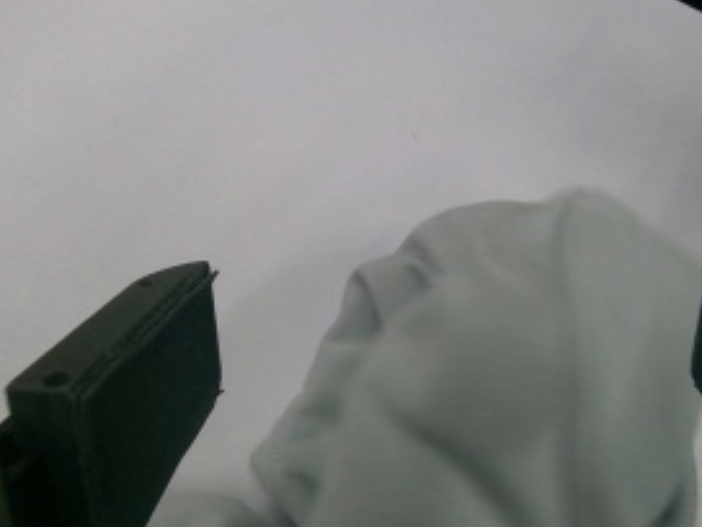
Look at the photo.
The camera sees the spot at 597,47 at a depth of 314 millimeters.
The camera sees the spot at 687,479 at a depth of 203 millimeters.
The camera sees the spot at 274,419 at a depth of 207 millimeters.
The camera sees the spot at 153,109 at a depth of 265 millimeters.
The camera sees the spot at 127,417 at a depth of 67 millimeters.
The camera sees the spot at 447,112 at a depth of 281 millimeters.
